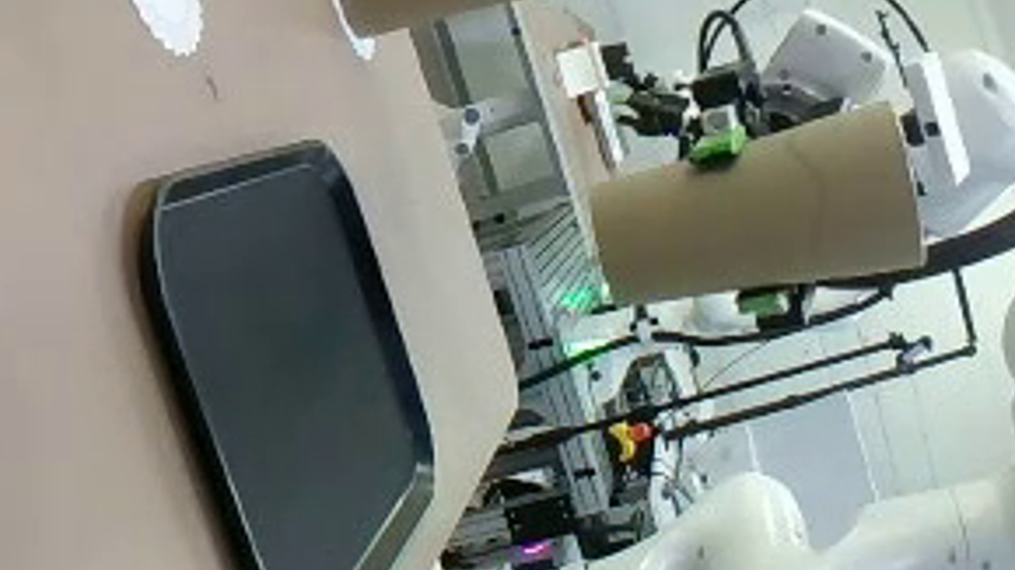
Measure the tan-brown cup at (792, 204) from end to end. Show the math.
Actual size ≈ 16.2 cm
Opposite edges: (597, 240), (911, 183)
Size in pixels = √((911 − 597)² + (240 − 183)²) = 319 px
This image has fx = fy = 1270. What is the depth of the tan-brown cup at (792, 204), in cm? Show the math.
Distance from the camera = focal length × actual size ÷ size in pixels = 1270 × 16.2 ÷ 319 = 64.5 cm
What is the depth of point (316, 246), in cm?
87.5
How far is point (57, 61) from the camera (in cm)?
56.9
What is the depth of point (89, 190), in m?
0.570
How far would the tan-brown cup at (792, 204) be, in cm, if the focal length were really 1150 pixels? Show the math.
Distance from the camera = focal length × actual size ÷ size in pixels = 1150 × 16.2 ÷ 319 = 58.4 cm
